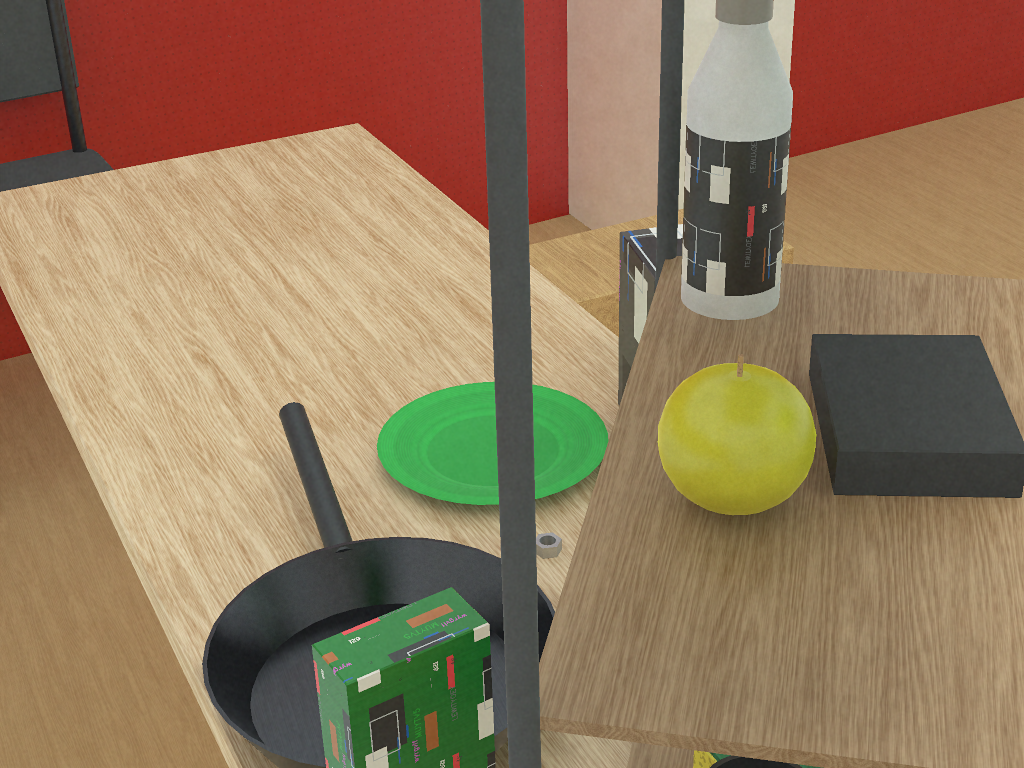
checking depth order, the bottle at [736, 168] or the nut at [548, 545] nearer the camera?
The bottle
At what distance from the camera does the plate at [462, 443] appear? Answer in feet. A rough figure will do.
~4 ft
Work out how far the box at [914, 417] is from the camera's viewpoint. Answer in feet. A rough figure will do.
~2 ft
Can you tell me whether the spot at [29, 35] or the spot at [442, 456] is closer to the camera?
The spot at [442, 456]
